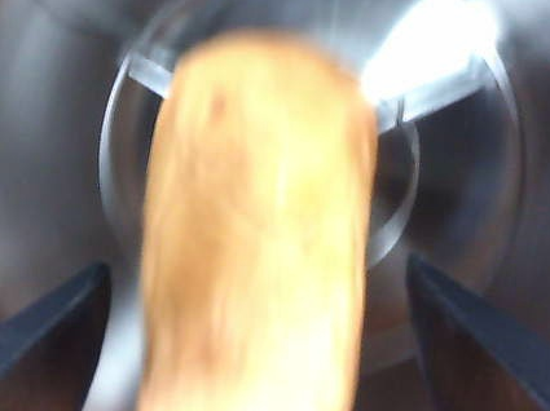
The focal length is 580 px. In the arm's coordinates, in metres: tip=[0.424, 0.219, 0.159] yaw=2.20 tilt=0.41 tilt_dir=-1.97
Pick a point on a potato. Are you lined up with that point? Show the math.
Potato: pixel (260, 246)
Going straight down, the gripper lands at: (262, 280)
Error right in the image ~ 0.003 m
Error up in the image ~ 0.011 m
Image right, in the arm's axes = (cos(yaw), sin(yaw)) = (cos(2.20), sin(2.20)) = (-0.589, 0.808)
Image up, in the arm's axes = (-sin(yaw), cos(yaw)) = (-0.808, -0.589)
Move = error right * image right + error up * image up = 0.003 * (-0.589, 0.808) + 0.011 * (-0.808, -0.589) = (-0.011, -0.004) m
Goal = tip + move = (0.424, 0.219) + (-0.011, -0.004) = (0.413, 0.215) m
Distance to move = sqrt((-0.011)**2 + (-0.004)**2) = 0.012 m
Lined up (within 0.02 m)? 0.012 < 0.02, so yes
